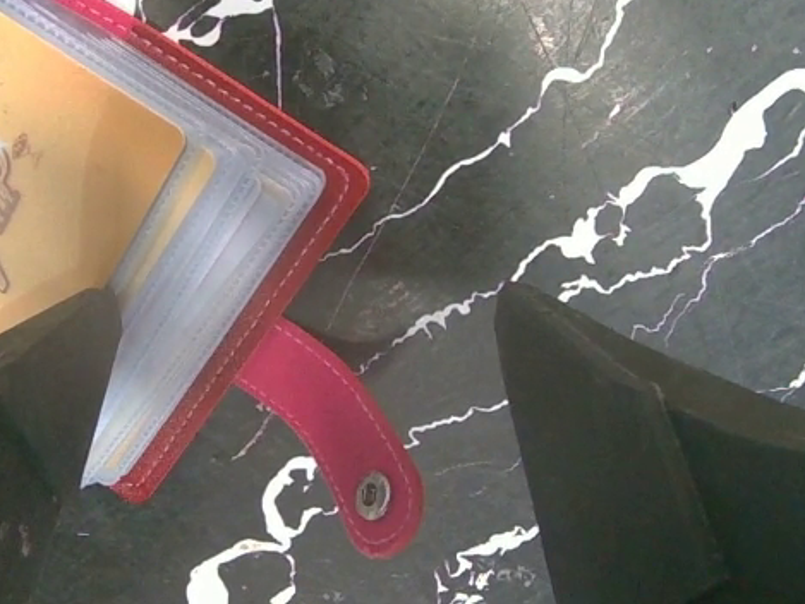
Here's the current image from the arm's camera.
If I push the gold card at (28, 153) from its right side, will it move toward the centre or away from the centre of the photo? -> Away from the centre
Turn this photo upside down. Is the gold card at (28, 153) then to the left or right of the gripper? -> Right
